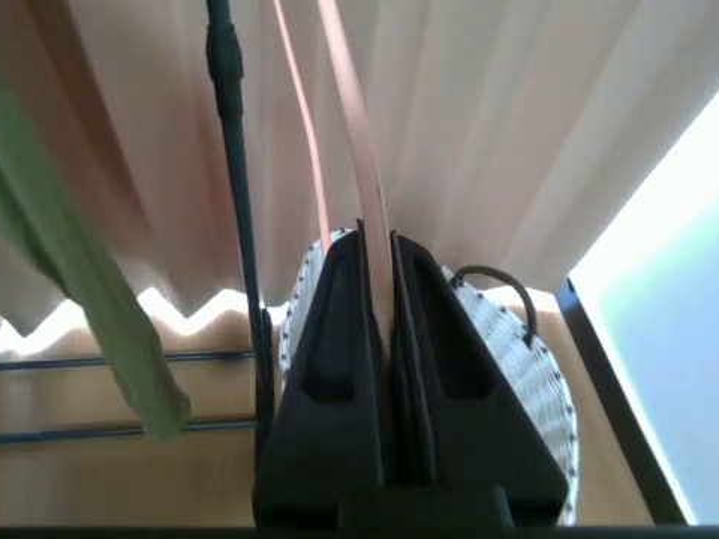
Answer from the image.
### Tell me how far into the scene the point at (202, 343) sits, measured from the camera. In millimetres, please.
1032

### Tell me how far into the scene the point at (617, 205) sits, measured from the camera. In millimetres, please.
980

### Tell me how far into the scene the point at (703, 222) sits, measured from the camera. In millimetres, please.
836

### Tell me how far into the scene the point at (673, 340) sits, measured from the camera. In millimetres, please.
920

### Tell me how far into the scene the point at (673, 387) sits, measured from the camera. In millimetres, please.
928

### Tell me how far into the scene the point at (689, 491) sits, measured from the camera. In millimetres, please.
908

